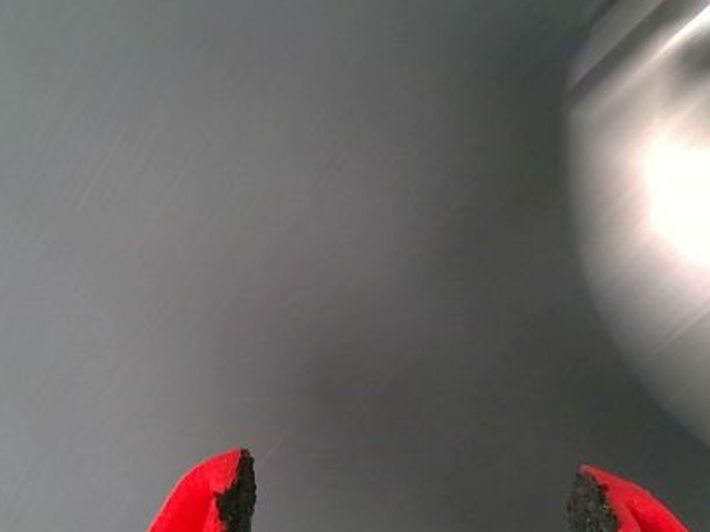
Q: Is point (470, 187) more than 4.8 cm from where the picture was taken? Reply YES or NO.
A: YES
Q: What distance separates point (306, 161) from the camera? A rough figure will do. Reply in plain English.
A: 12 cm or so.
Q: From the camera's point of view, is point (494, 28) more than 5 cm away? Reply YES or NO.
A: YES
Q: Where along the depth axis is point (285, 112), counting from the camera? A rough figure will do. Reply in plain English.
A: Estimated at 12 cm.
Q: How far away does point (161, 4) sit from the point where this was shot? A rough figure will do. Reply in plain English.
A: 12 cm or so.
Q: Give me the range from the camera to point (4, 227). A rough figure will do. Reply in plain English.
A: Roughly 13 cm from the viewpoint.
